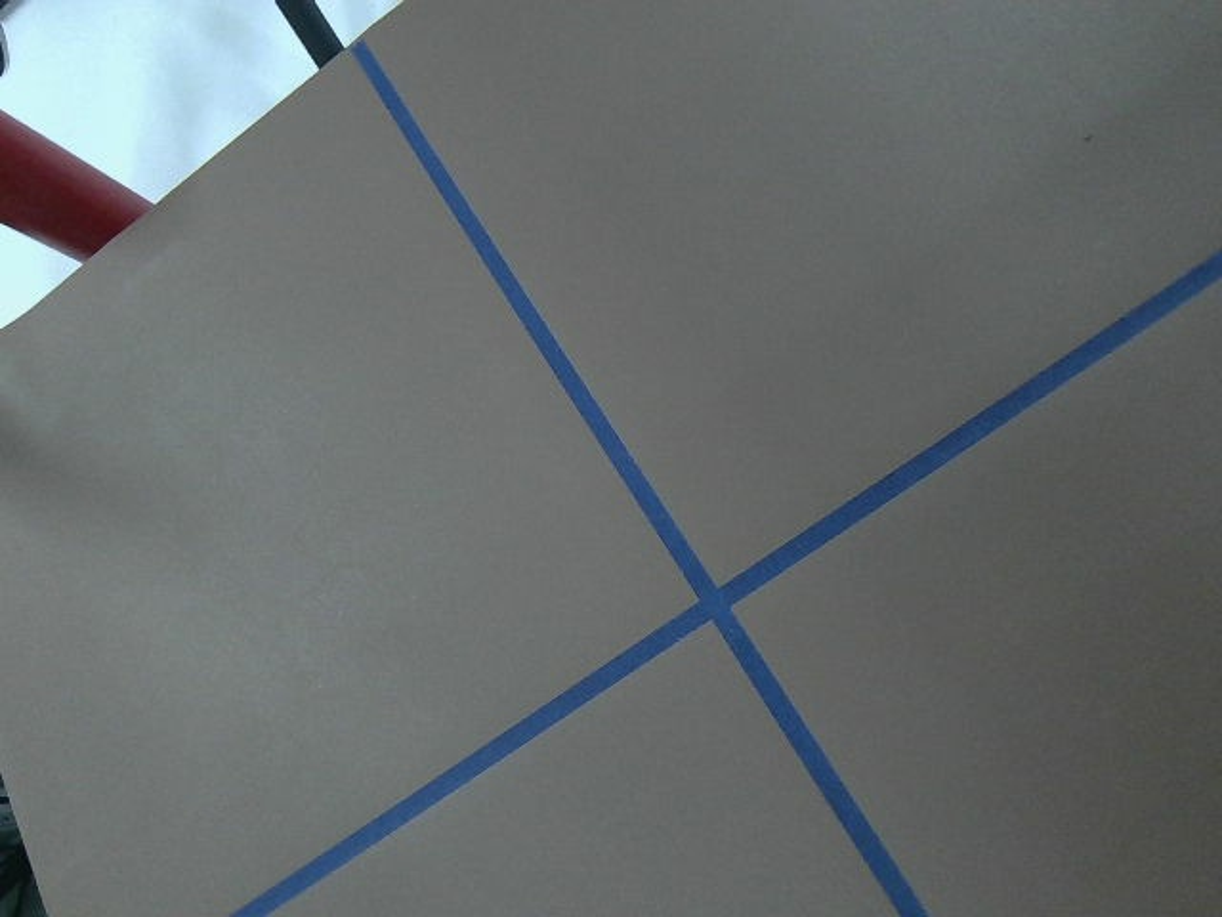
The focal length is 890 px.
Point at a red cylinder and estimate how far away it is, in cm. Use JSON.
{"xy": [58, 199], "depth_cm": 56.1}
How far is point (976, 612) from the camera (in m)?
0.376
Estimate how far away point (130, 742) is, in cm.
48.4
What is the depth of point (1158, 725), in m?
0.350
